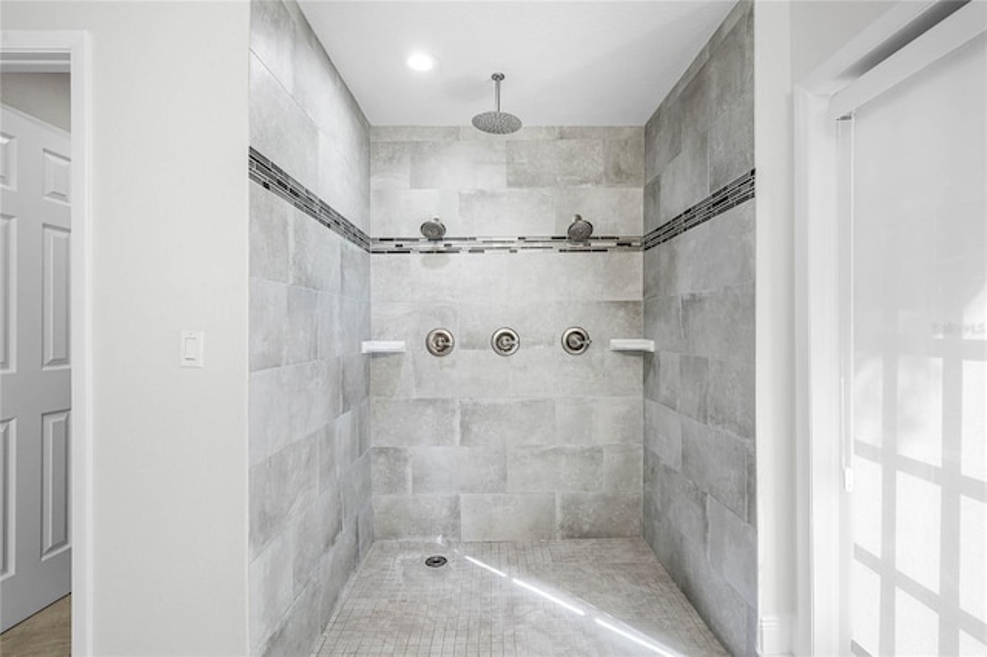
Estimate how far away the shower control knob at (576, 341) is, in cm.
310.7
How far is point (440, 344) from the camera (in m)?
3.092
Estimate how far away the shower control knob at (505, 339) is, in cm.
310.2
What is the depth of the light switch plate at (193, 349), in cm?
155.2
